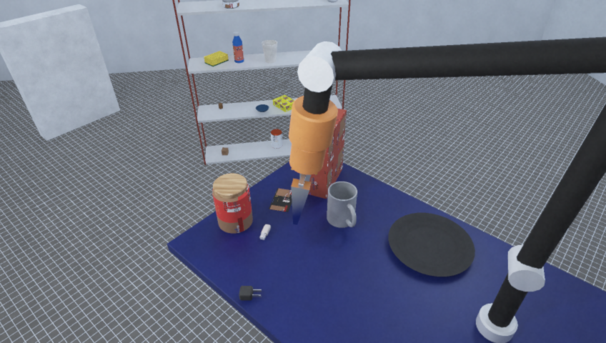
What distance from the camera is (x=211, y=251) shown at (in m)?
0.960

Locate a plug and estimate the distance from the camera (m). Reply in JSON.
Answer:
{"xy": [248, 293], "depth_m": 0.846}

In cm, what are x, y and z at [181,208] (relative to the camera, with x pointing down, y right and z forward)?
(20.4, -67.7, 224.8)

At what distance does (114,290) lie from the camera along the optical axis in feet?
6.002

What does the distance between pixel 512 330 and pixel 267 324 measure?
18.40 inches

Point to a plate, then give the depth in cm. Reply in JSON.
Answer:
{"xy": [431, 244], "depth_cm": 96.9}

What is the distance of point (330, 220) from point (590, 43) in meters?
0.677

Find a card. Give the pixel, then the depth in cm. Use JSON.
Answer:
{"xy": [281, 200], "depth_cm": 109.9}

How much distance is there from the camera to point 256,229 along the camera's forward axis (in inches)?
40.06

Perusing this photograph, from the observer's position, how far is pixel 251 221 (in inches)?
40.06

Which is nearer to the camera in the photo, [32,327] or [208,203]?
[32,327]

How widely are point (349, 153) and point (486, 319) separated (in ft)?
6.244

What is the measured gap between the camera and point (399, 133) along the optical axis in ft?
9.265

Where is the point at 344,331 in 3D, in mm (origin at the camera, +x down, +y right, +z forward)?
(316, 83, 800)

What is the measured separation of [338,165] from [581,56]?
0.731 m

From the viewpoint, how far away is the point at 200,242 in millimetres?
983

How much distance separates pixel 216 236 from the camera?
999 millimetres

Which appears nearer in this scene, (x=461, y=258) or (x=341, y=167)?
(x=461, y=258)

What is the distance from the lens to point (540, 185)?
238.5cm

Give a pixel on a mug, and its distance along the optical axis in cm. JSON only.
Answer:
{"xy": [341, 208], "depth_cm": 97.8}

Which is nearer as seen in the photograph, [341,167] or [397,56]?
[397,56]
